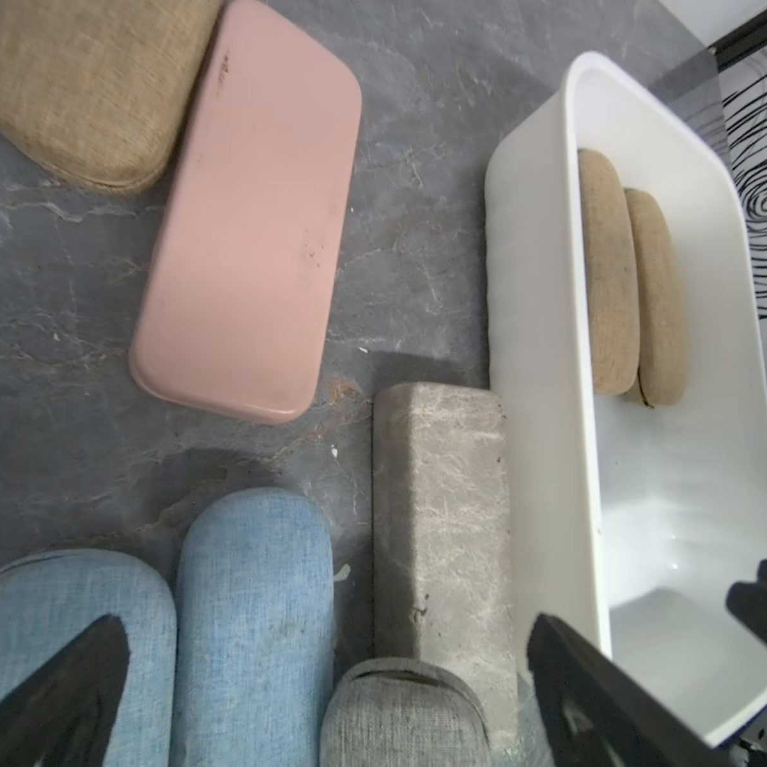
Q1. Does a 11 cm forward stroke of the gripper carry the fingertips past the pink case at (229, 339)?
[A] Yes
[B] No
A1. [A] Yes

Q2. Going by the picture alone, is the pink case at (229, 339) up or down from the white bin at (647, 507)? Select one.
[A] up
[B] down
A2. [A] up

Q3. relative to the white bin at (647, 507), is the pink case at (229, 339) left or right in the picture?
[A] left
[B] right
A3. [A] left

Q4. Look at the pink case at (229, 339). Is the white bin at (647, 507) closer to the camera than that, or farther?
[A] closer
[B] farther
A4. [B] farther

